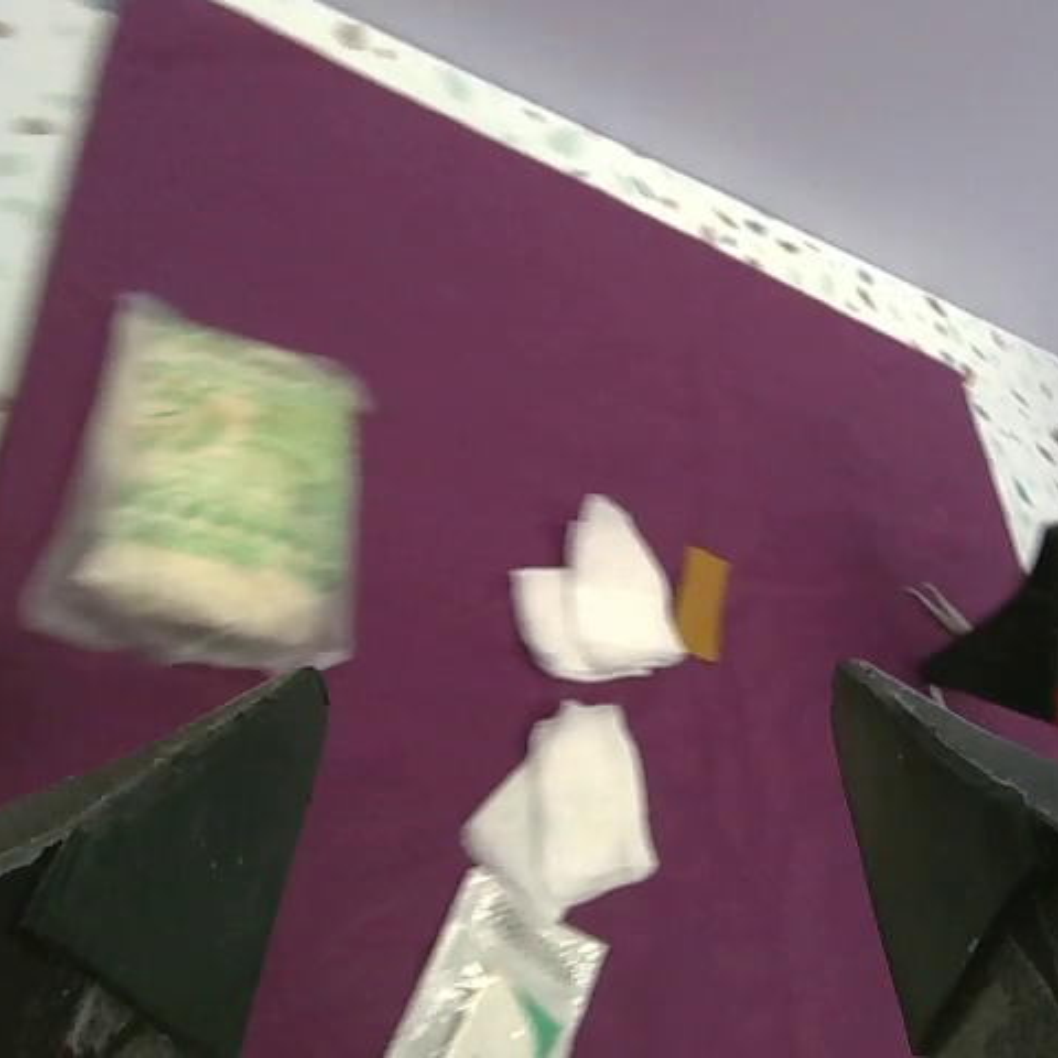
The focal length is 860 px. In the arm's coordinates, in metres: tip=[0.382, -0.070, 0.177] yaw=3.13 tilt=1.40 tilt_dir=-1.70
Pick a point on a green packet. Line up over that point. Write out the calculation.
Green packet: at (206, 512)
Going straight down, the gripper lands at: (300, 836)
Offset right in the image ≈ -0.053 m
Offset up in the image ≈ 0.086 m
Image right, in the arm's axes = (cos(yaw), sin(yaw)) = (cos(3.13), sin(3.13)) = (-1.000, 0.012)
Image up, in the arm's axes = (-sin(yaw), cos(yaw)) = (-0.012, -1.000)
Move = offset right · image right + offset up · image up = -0.053 · (-1.000, 0.012) + 0.086 · (-0.012, -1.000) = (0.052, -0.087) m
New position = tip + move = (0.382, -0.070) + (0.052, -0.087) = (0.434, -0.157) m
Distance to move = √(0.052² + (-0.087)²) = 0.101 m
Lined up to begin with (within 0.02 m)? 0.101 ≥ 0.02, so no
